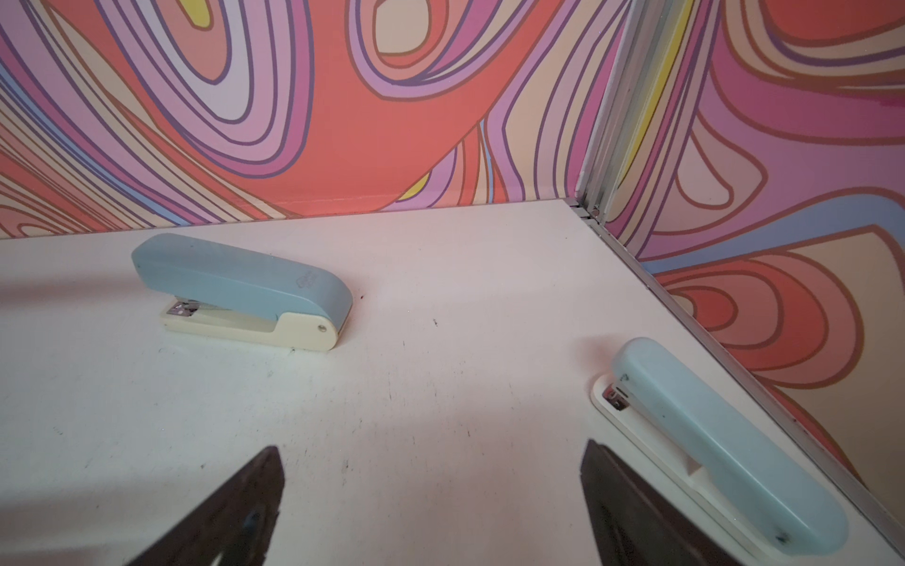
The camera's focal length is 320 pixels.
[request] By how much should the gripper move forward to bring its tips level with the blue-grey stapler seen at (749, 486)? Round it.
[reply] Still 0.03 meters.
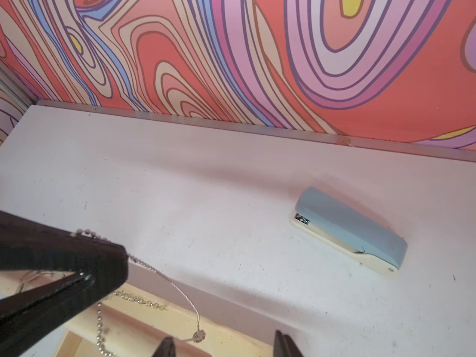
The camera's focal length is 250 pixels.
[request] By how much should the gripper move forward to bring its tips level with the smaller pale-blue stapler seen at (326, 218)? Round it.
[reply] Still 0.23 meters.
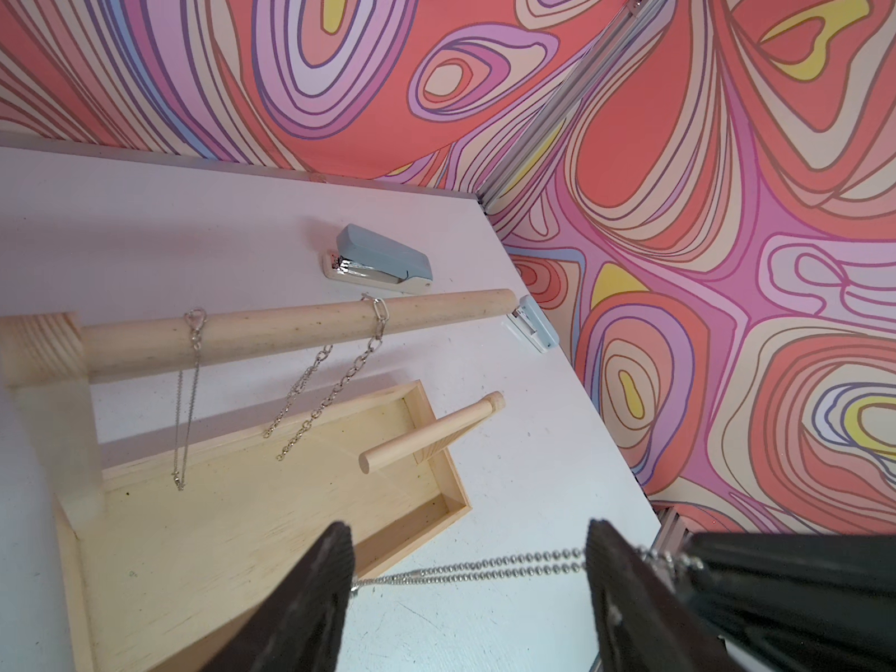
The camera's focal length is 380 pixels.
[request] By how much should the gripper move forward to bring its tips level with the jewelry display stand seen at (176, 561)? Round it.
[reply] Still 0.11 meters.
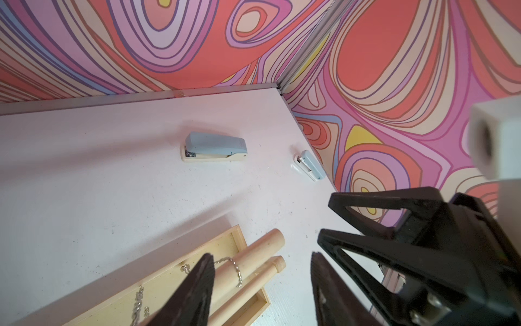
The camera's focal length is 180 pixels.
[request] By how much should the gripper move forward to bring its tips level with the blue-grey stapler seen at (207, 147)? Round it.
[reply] Still 0.29 meters.
